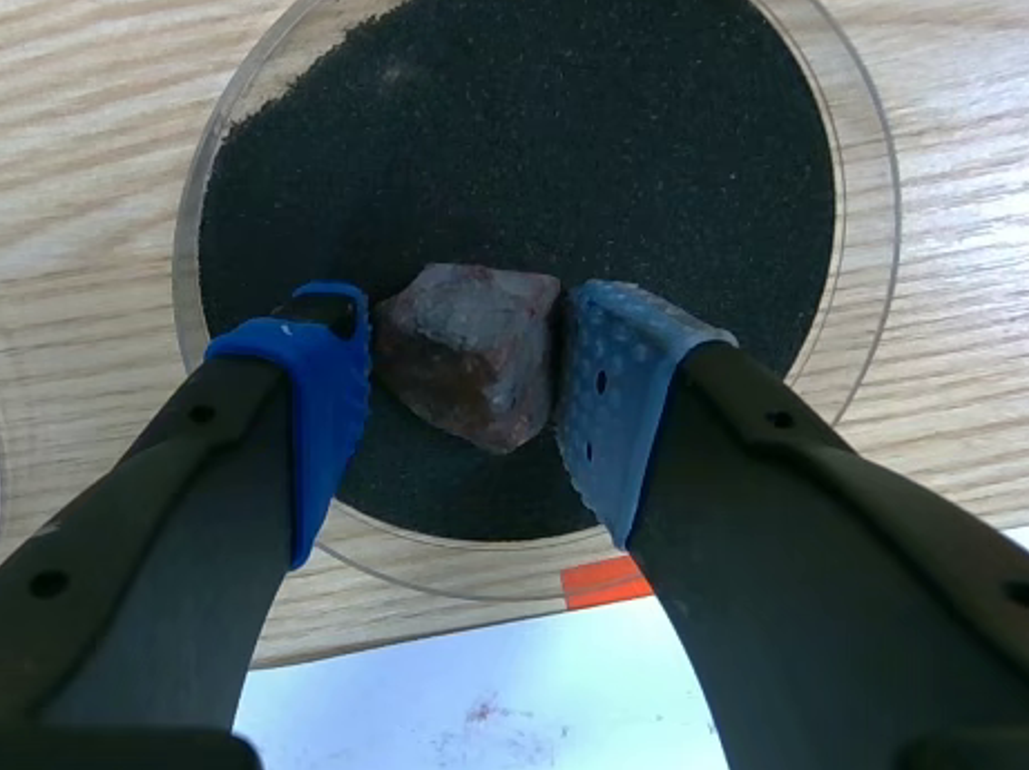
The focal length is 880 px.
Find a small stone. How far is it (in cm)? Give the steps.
Position in the image: (463, 347)
Edges: (373, 351), (549, 363)
Span in the image = √((549 − 373)² + (363 − 351)²) = 176 px
Real span ≈ 2.8 cm
Distance = focal length × real span / span in the image = 880 × 2.8 / 176 = 14.0 cm
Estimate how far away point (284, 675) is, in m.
0.14
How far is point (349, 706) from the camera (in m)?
0.14
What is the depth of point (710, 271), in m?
0.12
